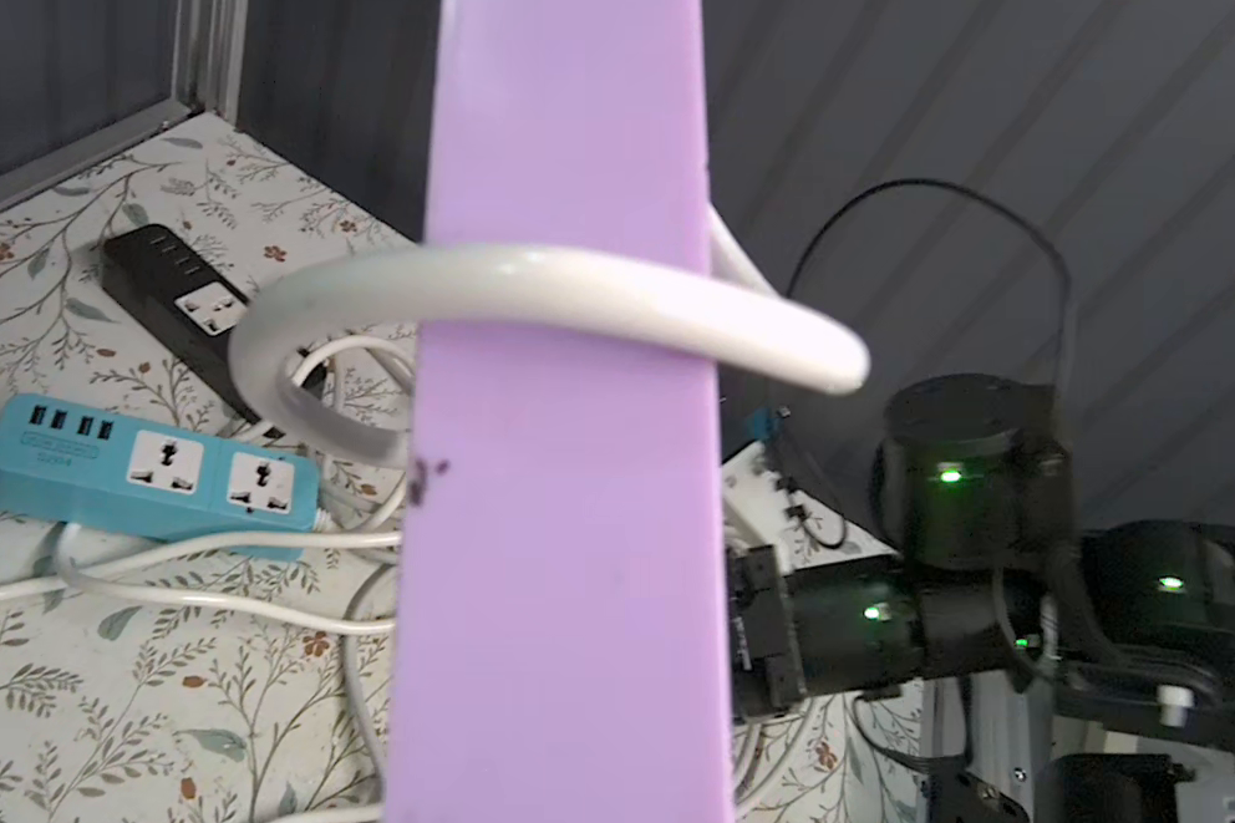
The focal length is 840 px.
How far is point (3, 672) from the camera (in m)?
0.389
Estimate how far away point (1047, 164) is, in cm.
53.1
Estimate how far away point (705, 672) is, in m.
0.076
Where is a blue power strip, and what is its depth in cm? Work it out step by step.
Location: (126, 476)
Opposite edges: (141, 536), (164, 423)
Apparent size = sqrt((164 - 141)^2 + (536 - 423)^2) = 115 px
Physical size ≈ 5.8 cm
Distance = focal length * physical size / apparent size = 840 * 5.8 / 115 = 42.4 cm
